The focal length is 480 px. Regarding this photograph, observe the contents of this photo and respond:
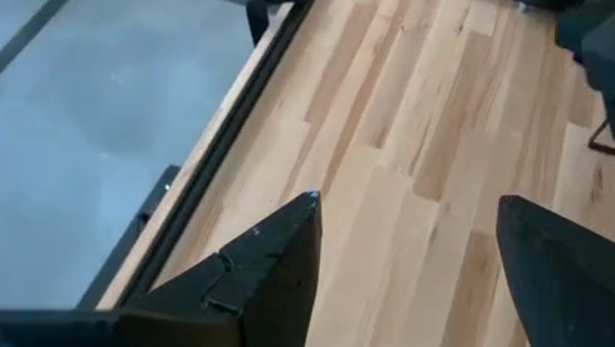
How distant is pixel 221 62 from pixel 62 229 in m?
0.761

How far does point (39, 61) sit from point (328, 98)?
1.621 metres

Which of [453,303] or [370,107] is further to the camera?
[370,107]

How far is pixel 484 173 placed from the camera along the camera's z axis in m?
0.592

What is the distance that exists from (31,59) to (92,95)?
0.312m

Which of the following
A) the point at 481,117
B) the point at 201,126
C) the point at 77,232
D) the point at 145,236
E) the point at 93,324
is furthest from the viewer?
the point at 201,126

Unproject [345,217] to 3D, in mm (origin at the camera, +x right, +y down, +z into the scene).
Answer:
(48, 53, 582)

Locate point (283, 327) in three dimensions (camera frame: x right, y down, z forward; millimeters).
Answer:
(-3, 24, 78)

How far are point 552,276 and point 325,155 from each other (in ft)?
1.785

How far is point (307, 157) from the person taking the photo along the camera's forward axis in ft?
2.038

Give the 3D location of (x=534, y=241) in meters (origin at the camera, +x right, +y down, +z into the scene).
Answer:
(0.041, 0.012, 0.083)

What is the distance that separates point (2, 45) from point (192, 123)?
85.3cm

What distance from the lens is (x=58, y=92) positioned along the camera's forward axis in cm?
180.4

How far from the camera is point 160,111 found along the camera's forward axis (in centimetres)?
173.3

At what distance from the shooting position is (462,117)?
631 millimetres

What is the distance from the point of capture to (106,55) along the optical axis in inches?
73.55

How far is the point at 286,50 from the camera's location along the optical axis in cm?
69.9

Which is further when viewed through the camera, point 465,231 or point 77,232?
point 77,232

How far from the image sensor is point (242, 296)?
6.5cm

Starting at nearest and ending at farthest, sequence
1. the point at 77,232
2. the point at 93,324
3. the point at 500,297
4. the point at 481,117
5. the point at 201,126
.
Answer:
the point at 93,324, the point at 500,297, the point at 481,117, the point at 77,232, the point at 201,126

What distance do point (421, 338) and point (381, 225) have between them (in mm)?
135

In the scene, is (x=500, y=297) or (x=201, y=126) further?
(x=201, y=126)

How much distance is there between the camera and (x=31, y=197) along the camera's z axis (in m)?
1.627
